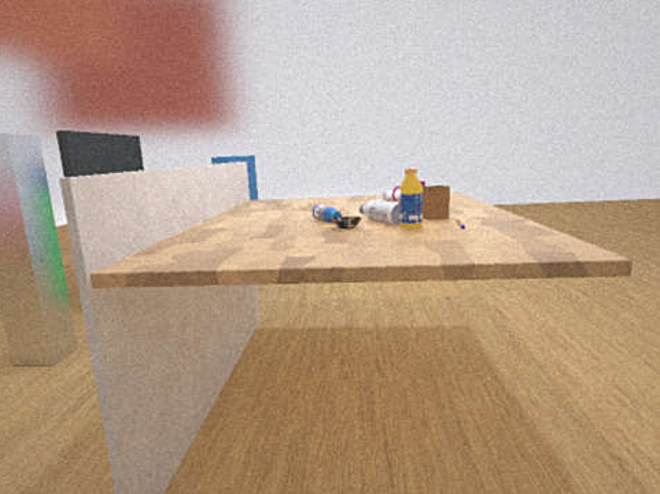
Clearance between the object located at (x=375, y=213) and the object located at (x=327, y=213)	6.6 centimetres
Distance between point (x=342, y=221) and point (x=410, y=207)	18.0 centimetres
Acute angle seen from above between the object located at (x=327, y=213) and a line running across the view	62°
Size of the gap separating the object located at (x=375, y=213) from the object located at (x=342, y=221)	4.3 centimetres
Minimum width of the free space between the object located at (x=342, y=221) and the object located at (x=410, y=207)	10.3 centimetres
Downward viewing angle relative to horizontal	13°
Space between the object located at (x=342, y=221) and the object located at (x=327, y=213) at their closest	1.6 centimetres
